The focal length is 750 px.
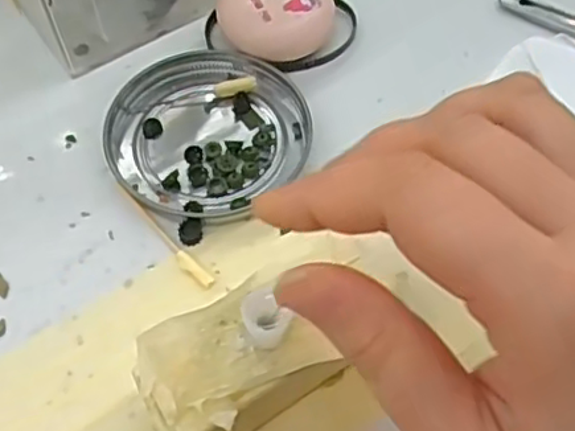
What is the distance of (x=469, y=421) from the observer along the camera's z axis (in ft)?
0.53

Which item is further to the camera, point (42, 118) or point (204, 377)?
point (42, 118)

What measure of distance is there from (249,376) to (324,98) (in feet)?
0.45

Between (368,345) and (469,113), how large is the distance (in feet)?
0.19

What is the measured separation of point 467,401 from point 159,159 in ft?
0.57

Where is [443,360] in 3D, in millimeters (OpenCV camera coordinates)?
(35, 32, 167)

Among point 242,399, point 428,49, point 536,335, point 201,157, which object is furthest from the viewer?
point 428,49

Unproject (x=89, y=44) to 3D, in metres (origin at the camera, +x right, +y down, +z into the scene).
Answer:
(-0.085, -0.074, 0.327)

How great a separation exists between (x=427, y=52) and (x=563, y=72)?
0.06 m

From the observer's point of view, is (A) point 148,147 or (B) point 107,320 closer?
(B) point 107,320

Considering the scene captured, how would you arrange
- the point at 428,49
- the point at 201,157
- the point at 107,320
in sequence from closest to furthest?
the point at 107,320
the point at 201,157
the point at 428,49

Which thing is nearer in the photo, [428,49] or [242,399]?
[242,399]

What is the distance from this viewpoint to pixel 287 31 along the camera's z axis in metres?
0.31

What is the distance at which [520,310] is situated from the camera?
14.5cm

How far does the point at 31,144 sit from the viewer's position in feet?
1.00

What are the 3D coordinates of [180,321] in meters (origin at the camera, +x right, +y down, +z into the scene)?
(-0.032, 0.032, 0.225)

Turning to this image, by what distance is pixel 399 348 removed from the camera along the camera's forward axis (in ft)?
0.54

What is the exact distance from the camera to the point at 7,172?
11.69 inches

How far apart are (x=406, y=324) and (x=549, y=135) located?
5.5cm

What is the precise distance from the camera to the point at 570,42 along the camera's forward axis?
0.32 metres

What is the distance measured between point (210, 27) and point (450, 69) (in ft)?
0.34

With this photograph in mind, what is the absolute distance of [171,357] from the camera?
0.22 m

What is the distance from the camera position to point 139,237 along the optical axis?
0.924 ft
